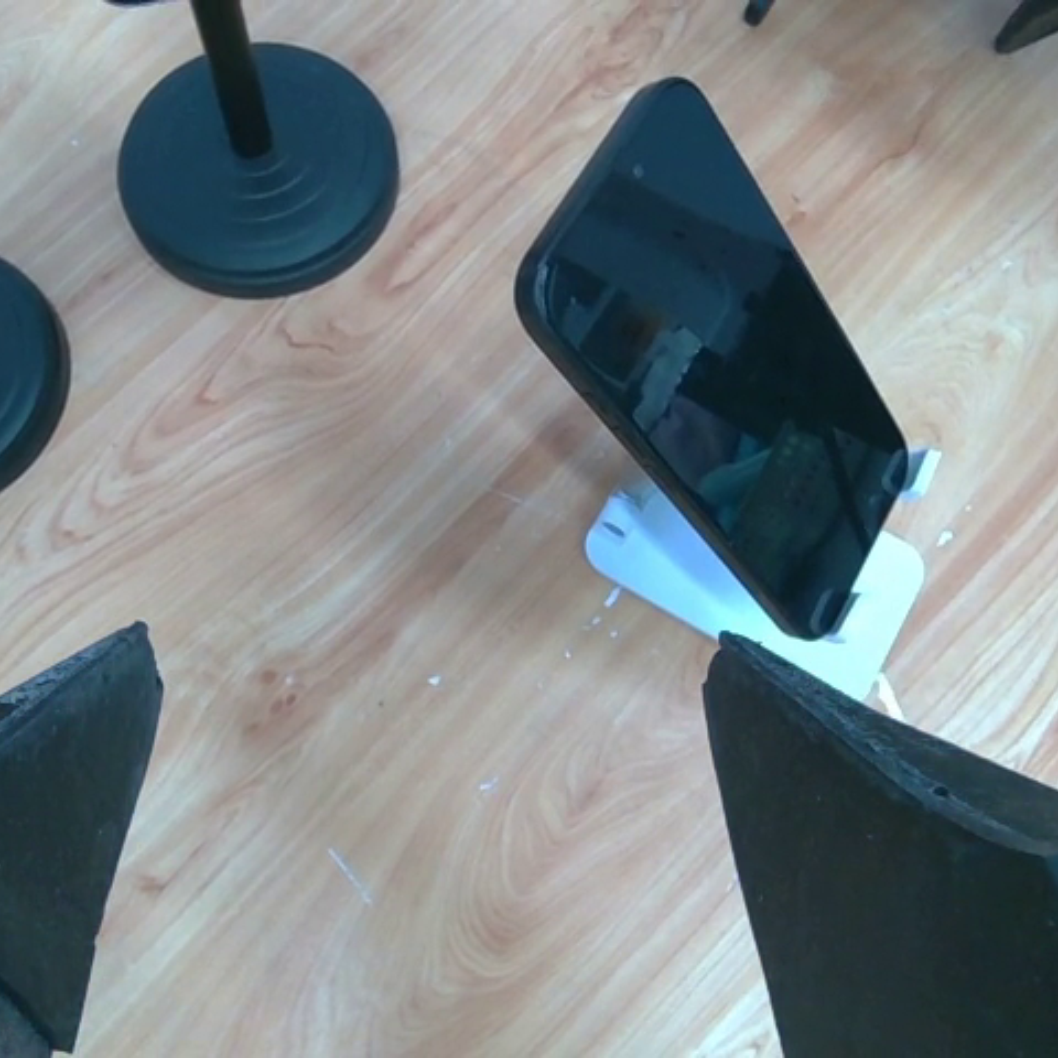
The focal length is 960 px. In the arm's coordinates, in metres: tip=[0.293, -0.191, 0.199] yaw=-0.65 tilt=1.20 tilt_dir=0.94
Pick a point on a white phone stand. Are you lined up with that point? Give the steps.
White phone stand: at (646, 549)
Going straight down, the gripper lands at: (453, 757)
Error right in the image ≈ 0.070 m
Error up in the image ≈ 0.073 m
Image right, in the arm's axes = (cos(yaw), sin(yaw)) = (cos(-0.65), sin(-0.65)) = (0.796, -0.605)
Image up, in the arm's axes = (-sin(yaw), cos(yaw)) = (0.605, 0.796)
Move = error right * image right + error up * image up = 0.070 * (0.796, -0.605) + 0.073 * (0.605, 0.796) = (0.100, 0.016) m
Target = tip + move = (0.293, -0.191) + (0.100, 0.016) = (0.393, -0.175) m
Distance to move = sqrt(0.100^2 + 0.016^2) = 0.101 m
Lined up (within 0.02 m)? 0.101 >= 0.02, so no
